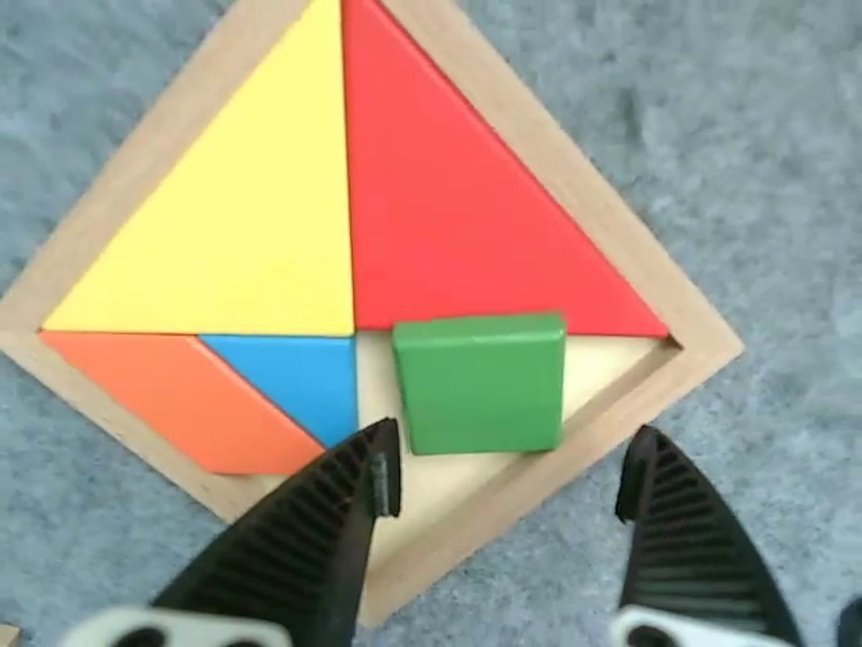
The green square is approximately 3.5 cm in width.
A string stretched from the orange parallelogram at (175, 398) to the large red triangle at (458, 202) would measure 7.8 cm.
